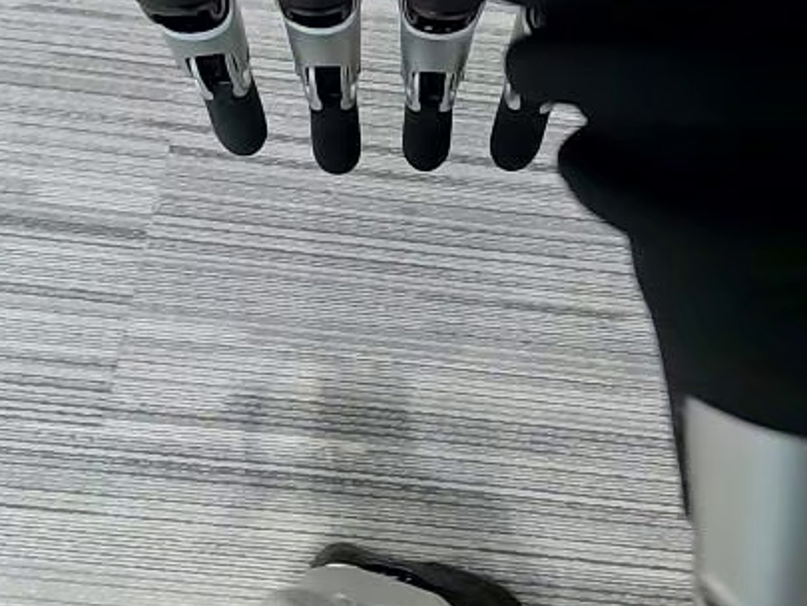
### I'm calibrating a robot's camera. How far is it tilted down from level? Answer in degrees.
approx. 71°

